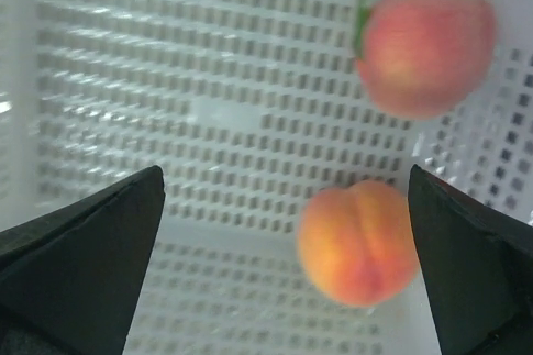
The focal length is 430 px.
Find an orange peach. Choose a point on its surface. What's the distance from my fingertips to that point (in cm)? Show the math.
Where the fingertips would meet: at (283, 178), depth ~ 14.9 cm
Orange peach: at (357, 252), depth ~ 24.8 cm
Ahead = object depth - fingertip depth = 24.8 - 14.9 = 9.9 cm
Right of the fingertips ~ 3.9 cm
Down from the fingertips ~ 5.5 cm
Distance = sqrt(ahead**2 + right**2 + down**2) = sqrt(9.9**2 + 3.9**2 + 5.5**2) = 12.0 cm
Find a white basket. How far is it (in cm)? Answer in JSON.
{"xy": [140, 15], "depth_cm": 27.3}
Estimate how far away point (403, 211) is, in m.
0.265
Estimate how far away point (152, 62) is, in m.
0.282
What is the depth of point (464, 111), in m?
0.267
